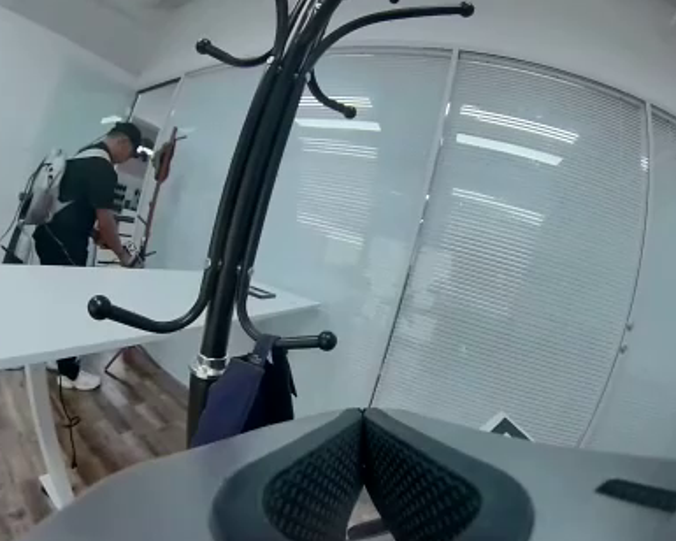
What is the Euclidean distance between the coat rack seen at (258, 165) and the point at (585, 276)? Answer in metres. Leave out the unit.
=> 1.29
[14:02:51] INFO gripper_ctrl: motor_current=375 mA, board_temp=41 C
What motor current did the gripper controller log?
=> The logged motor current was 375 mA.
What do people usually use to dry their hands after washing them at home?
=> A towel
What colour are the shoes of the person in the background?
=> White
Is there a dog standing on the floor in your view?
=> No, there isn't.
The coat rack seen at (258, 165) — depth? Answer in metres. Leave out the unit.
=> 0.26
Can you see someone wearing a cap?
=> Yes, on the left.
